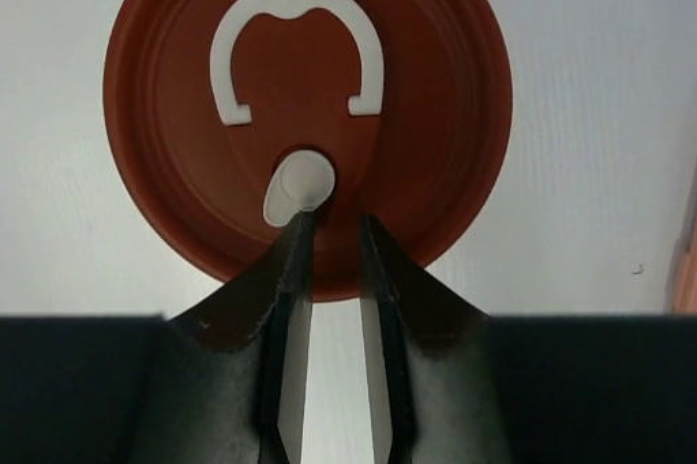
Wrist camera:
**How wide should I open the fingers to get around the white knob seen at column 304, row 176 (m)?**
0.015m

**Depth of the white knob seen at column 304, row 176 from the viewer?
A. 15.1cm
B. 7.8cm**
A

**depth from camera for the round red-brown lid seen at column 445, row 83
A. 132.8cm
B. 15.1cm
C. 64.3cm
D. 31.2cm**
B

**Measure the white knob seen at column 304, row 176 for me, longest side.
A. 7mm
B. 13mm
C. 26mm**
C

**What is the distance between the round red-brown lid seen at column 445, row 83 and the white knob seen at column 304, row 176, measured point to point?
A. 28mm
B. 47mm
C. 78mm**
B

